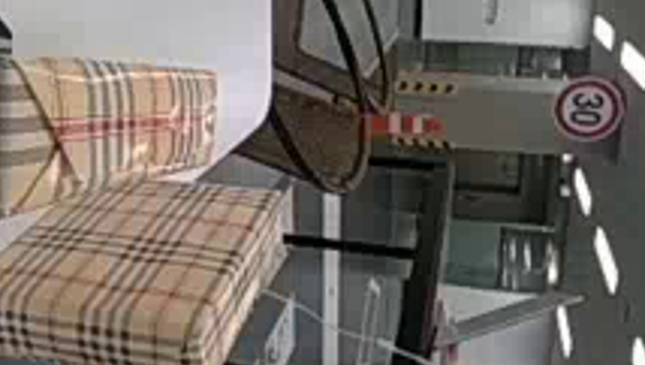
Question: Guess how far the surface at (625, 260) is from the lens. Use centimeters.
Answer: 704.8 cm

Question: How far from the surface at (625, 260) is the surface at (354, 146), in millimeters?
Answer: 6258 mm

